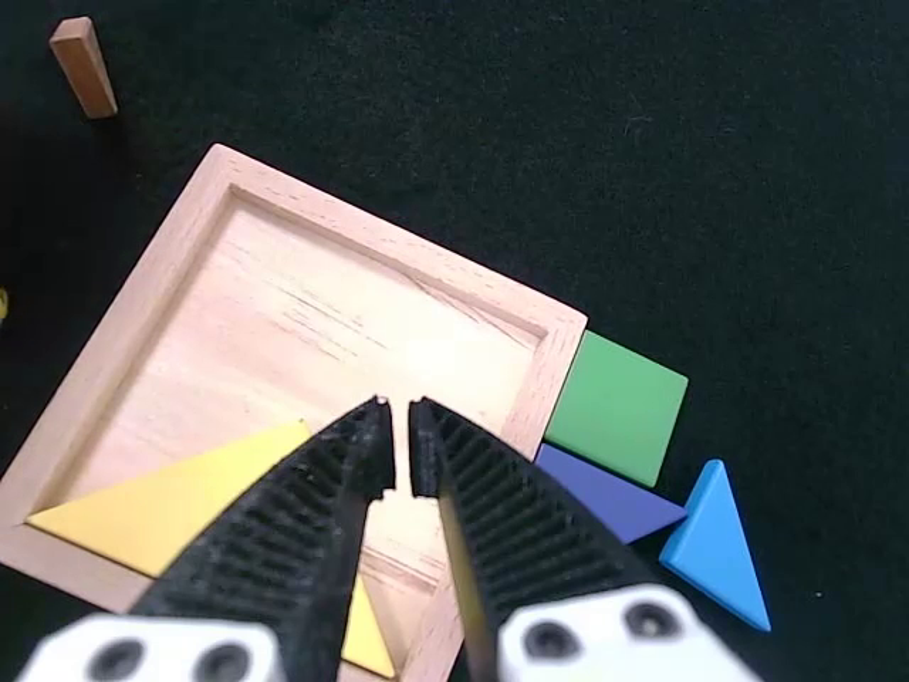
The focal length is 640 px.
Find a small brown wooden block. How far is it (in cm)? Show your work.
Location: (83, 64)
Endpoints: (64, 75), (104, 63)
Span in pixels = √((104 - 64)² + (75 - 63)²) = 42 px
Real span ≈ 1.1 cm
Distance from the camera = focal length · real span / span in pixels = 640 · 1.1 / 42 = 16.8 cm
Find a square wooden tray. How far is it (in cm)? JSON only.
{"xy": [398, 253], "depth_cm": 19.0}
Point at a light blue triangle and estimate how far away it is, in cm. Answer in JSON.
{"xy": [716, 547], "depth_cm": 18.1}
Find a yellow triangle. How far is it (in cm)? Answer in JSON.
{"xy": [213, 489], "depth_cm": 16.5}
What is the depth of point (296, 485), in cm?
10.3
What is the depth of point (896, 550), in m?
0.20
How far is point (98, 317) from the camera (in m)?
0.18
